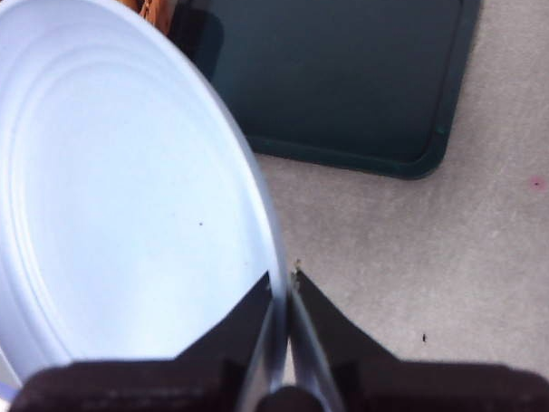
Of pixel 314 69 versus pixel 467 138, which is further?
pixel 314 69

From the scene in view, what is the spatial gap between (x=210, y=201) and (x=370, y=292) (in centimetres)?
19.7

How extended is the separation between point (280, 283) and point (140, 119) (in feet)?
0.262

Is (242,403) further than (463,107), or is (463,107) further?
(463,107)

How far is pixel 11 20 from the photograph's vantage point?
14.7 cm

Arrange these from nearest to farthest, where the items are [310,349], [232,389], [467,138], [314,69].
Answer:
1. [232,389]
2. [310,349]
3. [467,138]
4. [314,69]

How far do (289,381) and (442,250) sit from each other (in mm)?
142

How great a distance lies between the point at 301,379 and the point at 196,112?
8.6 centimetres

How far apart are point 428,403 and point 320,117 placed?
0.301m

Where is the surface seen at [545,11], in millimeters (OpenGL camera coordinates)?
(200, 144, -295)

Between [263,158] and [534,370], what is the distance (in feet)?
0.818

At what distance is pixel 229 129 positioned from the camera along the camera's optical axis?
10.8cm

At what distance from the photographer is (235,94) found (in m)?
0.365

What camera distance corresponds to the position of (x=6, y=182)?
18.8 centimetres

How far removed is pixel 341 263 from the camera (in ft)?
1.035

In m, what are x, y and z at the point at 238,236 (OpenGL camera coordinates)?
(-0.013, -0.011, -0.144)

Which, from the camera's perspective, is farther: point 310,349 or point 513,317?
point 513,317

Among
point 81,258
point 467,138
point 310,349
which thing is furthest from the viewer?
point 467,138

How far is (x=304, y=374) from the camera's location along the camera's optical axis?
101 mm

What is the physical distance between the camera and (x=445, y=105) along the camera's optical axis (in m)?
0.306

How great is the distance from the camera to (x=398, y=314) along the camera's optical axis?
29.7 centimetres

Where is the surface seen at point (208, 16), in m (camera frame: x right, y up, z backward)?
(-0.062, 0.179, -0.388)

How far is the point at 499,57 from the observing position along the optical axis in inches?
11.83
